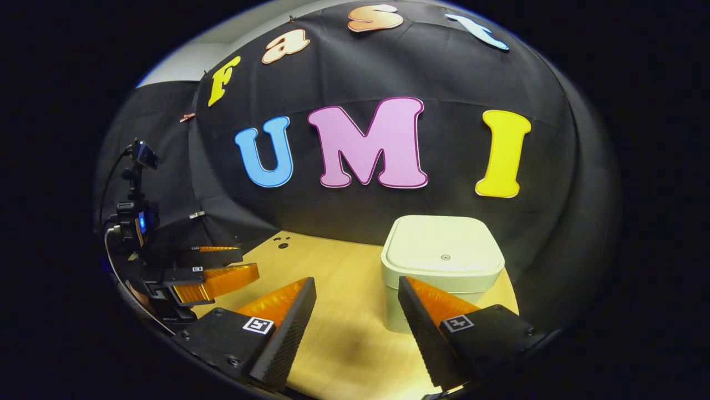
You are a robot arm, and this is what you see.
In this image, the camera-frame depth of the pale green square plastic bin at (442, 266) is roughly 211 mm.
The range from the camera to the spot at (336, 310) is 418 mm.
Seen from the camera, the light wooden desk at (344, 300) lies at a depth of 456 mm.
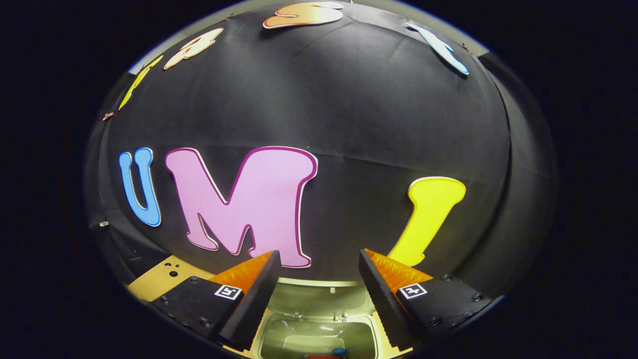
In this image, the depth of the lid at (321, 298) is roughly 132 mm.
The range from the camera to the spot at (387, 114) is 214 mm.
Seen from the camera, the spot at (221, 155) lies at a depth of 236 mm.
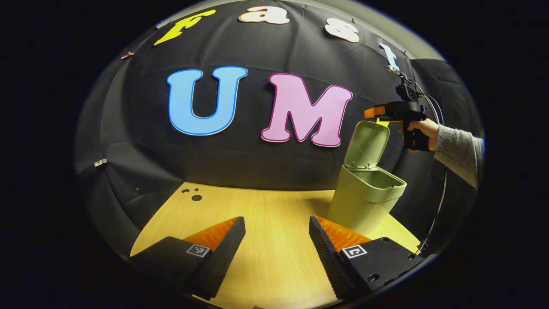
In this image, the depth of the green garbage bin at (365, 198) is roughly 300 mm.
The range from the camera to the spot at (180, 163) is 527 mm.
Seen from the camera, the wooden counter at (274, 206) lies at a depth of 583 mm.
